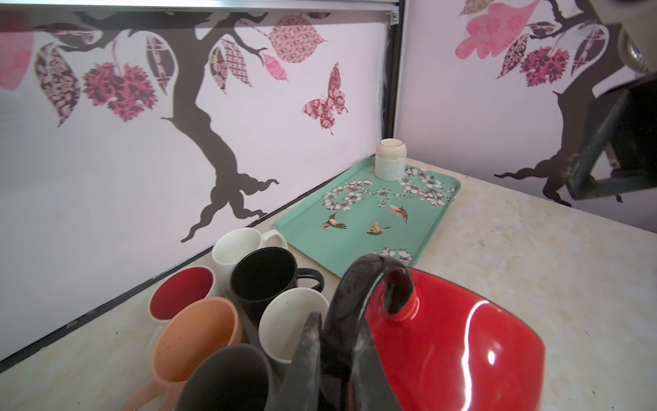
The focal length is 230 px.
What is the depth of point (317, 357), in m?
0.07
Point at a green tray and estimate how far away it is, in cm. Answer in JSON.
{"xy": [359, 197], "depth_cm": 61.9}
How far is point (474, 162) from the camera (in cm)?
72.9
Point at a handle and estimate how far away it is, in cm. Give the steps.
Position in the image: (304, 273)
Opposite edges: (298, 268), (323, 285)
Size in the image = √((323 - 298)² + (285 - 268)²) = 30 px
Real size ≈ 4.5 cm
Distance from the camera = focal length × real size / size in the image = 230 × 4.5 / 30 = 34.5 cm
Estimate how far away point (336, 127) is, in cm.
73.3
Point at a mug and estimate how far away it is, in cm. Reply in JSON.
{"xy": [265, 273], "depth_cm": 35.2}
